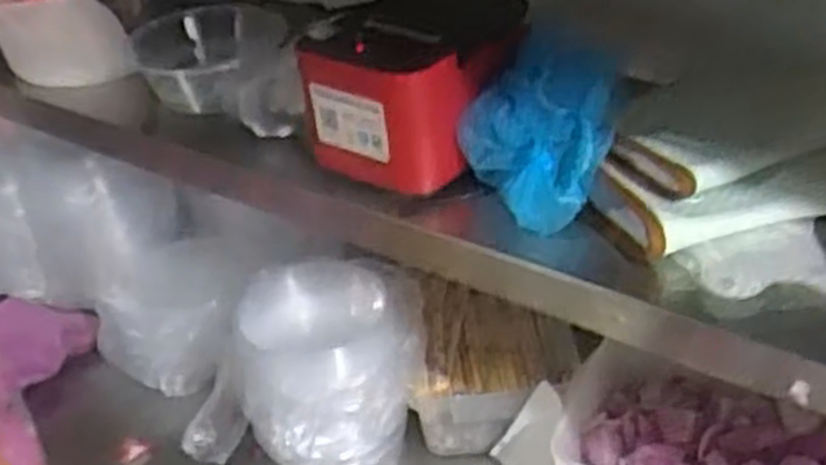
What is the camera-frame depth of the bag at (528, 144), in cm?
68.6
